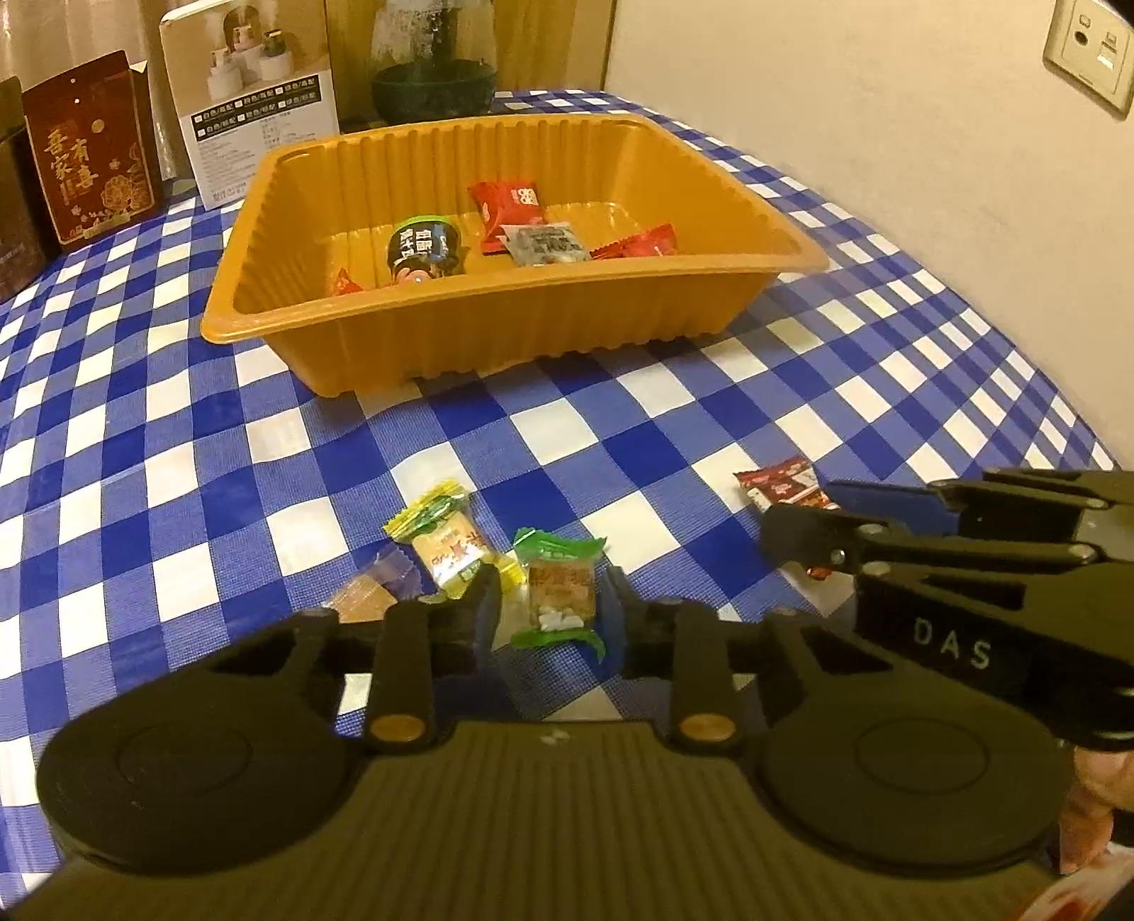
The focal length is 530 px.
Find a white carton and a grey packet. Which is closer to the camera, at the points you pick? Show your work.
White carton: at (248, 98), depth: about 29.7 cm
Grey packet: at (546, 244), depth: about 27.0 cm
Compare the depths: 27.0 < 29.7
Closer to the camera: grey packet
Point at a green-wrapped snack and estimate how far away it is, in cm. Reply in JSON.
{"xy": [557, 599], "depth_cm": 15.8}
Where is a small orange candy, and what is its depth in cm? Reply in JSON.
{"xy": [369, 591], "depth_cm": 16.1}
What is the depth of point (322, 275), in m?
0.281
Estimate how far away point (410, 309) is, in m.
0.183
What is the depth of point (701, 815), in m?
0.045
